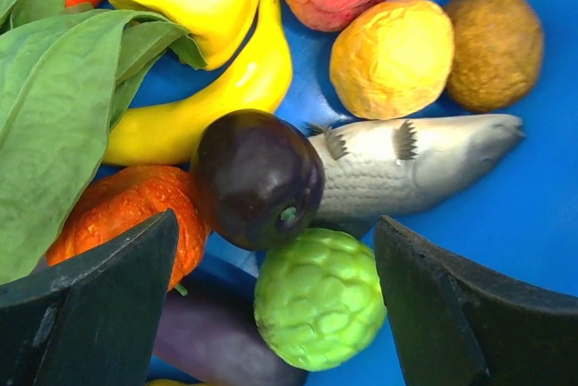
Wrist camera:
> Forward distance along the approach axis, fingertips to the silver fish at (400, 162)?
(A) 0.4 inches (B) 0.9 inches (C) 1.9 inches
C
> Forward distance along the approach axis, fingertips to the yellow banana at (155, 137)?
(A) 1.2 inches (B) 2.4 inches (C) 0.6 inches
B
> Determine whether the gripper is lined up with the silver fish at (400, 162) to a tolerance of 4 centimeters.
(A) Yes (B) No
B
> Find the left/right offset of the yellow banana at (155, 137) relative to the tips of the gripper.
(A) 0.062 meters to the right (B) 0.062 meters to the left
B
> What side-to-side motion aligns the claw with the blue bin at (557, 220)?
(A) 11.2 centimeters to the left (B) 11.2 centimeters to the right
B
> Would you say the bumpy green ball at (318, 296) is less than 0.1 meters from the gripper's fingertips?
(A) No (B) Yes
B
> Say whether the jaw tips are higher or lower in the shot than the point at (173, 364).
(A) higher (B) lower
A
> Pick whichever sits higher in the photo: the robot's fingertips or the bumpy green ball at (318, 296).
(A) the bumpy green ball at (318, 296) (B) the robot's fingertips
B
